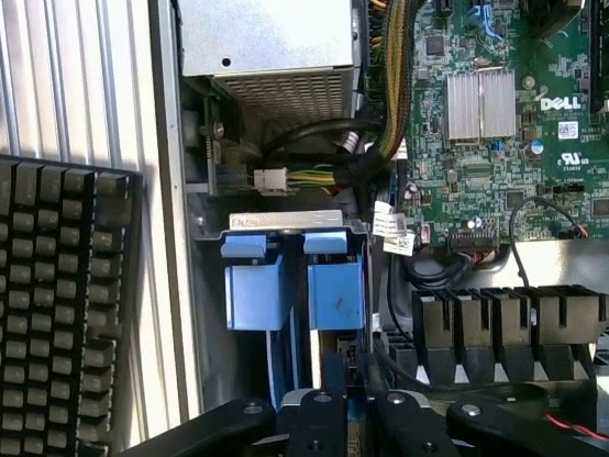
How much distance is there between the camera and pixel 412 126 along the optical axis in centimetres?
29.6

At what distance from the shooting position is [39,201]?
12.42 inches

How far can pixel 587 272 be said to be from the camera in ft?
1.000

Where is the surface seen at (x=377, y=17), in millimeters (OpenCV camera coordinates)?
(45, -131, 266)

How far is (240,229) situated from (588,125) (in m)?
0.255

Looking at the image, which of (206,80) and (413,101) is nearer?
(206,80)

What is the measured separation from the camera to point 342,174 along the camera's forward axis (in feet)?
0.775

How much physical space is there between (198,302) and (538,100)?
25.9 centimetres

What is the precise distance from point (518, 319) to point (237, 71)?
0.187 m

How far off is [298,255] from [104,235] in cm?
17.4

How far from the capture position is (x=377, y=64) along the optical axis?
27.1 cm

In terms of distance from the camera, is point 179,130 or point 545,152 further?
point 545,152

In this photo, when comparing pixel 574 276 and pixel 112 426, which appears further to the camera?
pixel 112 426

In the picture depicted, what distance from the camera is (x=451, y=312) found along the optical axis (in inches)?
9.08

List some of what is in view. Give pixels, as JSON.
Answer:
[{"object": "disk", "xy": [351, 442]}]

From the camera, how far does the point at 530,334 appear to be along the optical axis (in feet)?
0.747

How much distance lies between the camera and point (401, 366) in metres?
0.229

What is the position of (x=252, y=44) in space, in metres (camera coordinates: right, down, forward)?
(-0.019, -0.066, 0.157)
